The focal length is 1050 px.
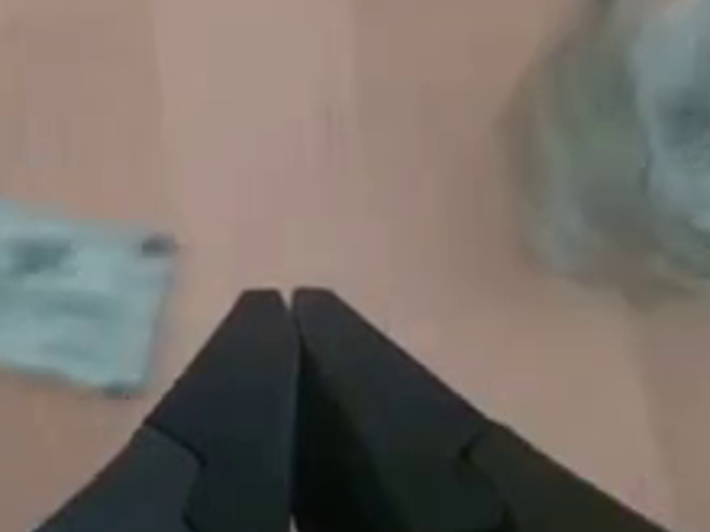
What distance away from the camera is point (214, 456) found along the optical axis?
0.231 feet

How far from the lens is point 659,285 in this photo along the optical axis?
0.25m

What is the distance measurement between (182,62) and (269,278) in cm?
5.3

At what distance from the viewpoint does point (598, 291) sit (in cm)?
24.7

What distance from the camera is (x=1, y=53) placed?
22.5 cm

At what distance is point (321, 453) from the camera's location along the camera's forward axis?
0.283ft

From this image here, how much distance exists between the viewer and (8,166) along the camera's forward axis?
22.0 cm

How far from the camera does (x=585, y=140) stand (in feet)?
0.71

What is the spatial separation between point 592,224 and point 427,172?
0.124 ft

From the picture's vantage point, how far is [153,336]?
0.717 feet

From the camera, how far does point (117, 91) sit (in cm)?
22.9

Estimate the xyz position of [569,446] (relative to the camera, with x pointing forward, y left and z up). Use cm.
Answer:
(23.8, -4.4, -3.8)

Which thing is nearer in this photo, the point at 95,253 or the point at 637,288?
the point at 95,253

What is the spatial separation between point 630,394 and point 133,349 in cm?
10.9

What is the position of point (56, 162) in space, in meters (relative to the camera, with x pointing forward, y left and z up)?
(0.223, 0.066, 0.023)

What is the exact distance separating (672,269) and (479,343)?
43mm

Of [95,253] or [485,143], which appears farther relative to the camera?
[485,143]

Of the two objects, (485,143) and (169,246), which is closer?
(169,246)

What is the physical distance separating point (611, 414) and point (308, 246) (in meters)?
0.07

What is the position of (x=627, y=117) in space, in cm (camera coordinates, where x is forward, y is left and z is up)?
(21.3, -5.2, 2.9)

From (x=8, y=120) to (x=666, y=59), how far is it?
139 millimetres
